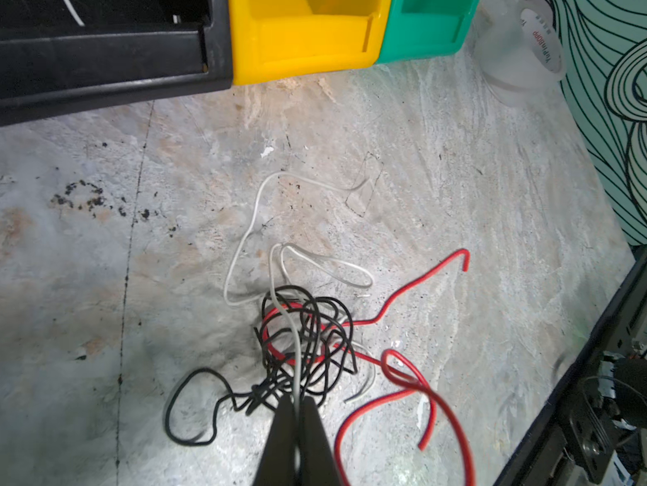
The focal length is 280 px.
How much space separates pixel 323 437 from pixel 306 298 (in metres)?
0.107

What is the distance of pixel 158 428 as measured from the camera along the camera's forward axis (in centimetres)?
12.6

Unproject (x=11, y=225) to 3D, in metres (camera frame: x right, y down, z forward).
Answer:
(-0.141, -0.007, 0.111)

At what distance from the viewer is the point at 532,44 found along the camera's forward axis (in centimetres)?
38.7

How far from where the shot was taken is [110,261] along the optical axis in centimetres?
12.8

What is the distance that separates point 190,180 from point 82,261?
0.066 meters

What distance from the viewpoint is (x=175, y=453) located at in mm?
127

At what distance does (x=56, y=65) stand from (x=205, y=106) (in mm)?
78

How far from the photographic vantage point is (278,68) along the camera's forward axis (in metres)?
0.167

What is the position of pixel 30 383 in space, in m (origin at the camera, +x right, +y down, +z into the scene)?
(-0.125, 0.056, 0.105)

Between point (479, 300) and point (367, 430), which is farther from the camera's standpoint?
point (479, 300)

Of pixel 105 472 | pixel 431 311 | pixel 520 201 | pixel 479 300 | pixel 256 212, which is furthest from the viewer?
pixel 520 201

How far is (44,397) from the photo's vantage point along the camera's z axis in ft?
0.349

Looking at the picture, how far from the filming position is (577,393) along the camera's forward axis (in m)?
0.305

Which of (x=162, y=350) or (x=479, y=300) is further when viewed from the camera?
(x=479, y=300)

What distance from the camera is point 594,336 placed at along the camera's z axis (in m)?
0.368

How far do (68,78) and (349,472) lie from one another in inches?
9.45
